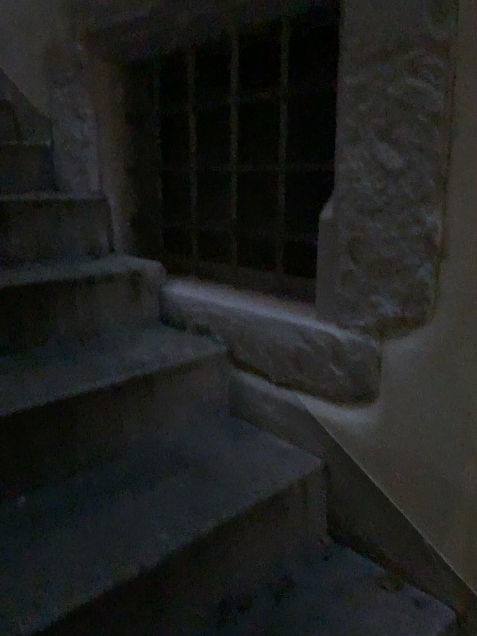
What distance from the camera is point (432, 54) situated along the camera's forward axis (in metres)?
0.87

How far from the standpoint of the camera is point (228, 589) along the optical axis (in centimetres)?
101

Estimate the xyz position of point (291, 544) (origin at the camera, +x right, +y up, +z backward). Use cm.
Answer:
(11, -48, -111)

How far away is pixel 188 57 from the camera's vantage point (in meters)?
1.55

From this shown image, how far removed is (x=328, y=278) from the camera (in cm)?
113

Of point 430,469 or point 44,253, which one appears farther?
point 44,253

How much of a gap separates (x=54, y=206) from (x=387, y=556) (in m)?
1.32

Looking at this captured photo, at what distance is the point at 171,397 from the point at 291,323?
1.10 ft

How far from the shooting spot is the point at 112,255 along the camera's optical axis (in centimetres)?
154

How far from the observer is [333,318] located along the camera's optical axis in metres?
1.13

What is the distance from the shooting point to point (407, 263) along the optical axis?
3.14ft

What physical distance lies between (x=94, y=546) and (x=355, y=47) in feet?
3.20

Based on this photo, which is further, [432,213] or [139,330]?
[139,330]

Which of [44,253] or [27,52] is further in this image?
[27,52]

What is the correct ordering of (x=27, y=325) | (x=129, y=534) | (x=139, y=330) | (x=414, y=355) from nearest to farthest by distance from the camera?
(x=129, y=534) → (x=414, y=355) → (x=27, y=325) → (x=139, y=330)

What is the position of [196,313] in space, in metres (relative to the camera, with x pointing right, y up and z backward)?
(-0.11, -0.01, -1.44)

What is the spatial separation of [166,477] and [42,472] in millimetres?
242

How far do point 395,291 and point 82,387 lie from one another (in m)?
0.65

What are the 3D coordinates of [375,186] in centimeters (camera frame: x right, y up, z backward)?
(25, 23, -99)

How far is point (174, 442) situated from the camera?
48.1 inches

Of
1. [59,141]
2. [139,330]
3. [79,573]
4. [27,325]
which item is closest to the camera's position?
[79,573]

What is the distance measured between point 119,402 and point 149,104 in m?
1.03

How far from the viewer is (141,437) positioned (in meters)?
1.22
